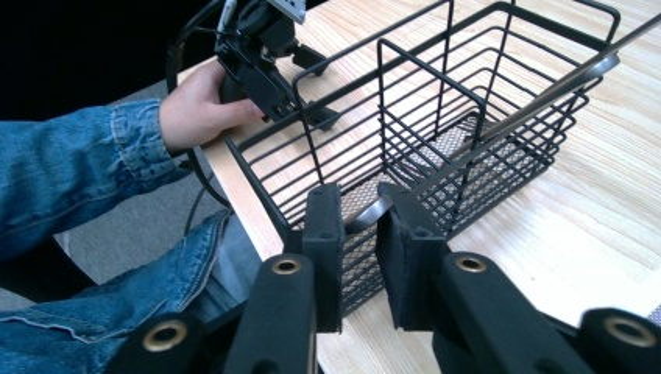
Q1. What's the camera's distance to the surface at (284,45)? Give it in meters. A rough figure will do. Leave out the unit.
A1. 0.32

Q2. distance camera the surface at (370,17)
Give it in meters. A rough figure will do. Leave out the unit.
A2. 0.47

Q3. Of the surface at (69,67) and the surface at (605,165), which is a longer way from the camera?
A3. surface at (69,67)

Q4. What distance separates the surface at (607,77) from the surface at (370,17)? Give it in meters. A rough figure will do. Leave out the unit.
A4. 0.29

